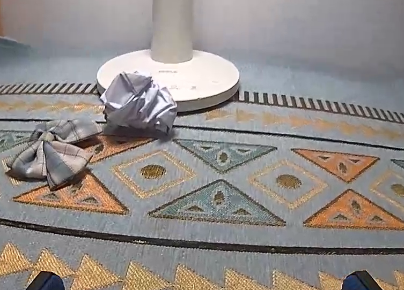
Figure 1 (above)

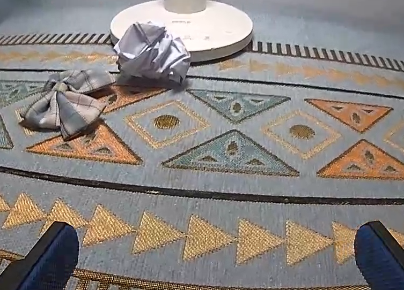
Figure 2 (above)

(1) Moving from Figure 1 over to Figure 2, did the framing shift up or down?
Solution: down
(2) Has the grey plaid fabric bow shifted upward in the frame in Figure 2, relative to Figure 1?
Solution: yes
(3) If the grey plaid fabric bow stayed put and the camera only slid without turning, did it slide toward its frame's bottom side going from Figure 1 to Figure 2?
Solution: yes
